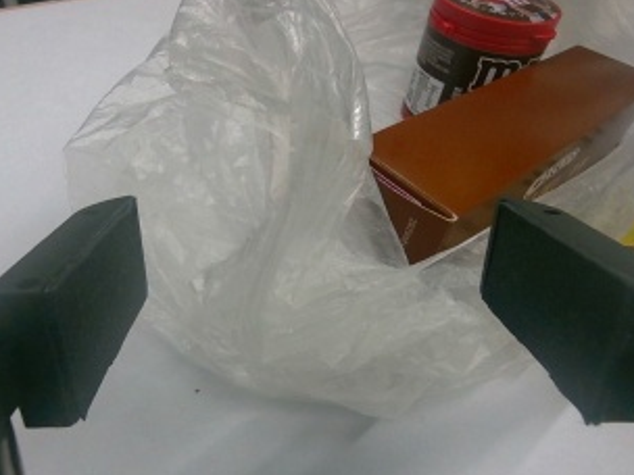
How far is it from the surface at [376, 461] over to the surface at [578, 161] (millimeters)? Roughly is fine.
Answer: 156
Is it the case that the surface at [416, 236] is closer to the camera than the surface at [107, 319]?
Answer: No
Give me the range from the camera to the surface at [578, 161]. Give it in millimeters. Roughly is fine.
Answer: 207
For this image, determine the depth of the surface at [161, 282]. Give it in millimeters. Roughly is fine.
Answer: 158
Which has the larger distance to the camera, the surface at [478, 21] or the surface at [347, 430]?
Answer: surface at [478, 21]
